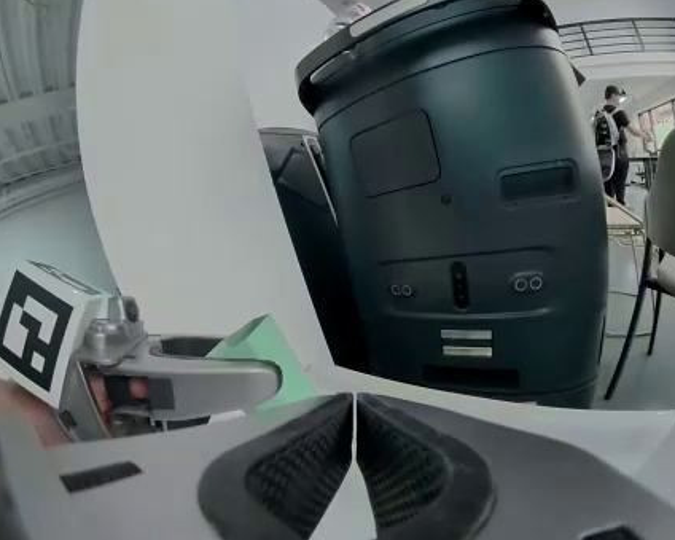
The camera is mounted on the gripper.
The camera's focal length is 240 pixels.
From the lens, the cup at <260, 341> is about 15.4 centimeters away.
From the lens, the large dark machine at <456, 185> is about 34.0 centimeters away.
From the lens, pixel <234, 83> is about 29.4 centimeters away.
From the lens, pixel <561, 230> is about 27.6 centimeters away.
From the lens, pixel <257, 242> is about 32.8 centimeters away.
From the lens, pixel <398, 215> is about 41.5 centimeters away.
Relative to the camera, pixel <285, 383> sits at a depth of 15.6 centimeters.
